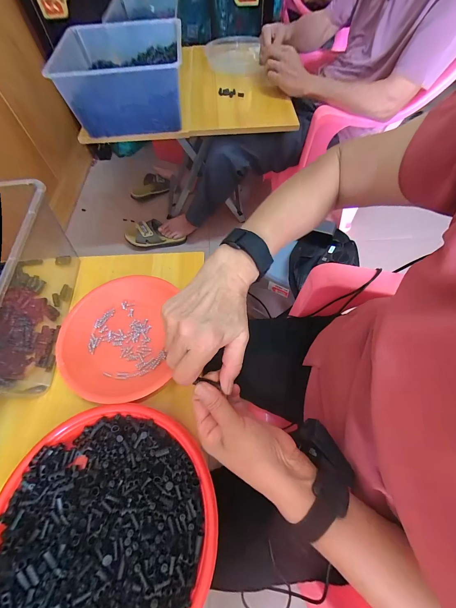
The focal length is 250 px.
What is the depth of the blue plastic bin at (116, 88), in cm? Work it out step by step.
Opposite edges: (43, 75), (179, 75)
Physical span ~ 35.4 cm
Apparent span = 179 - 43 = 136 px
Distance = focal length * physical span / apparent span = 250 * 35.4 / 136 = 65.1 cm
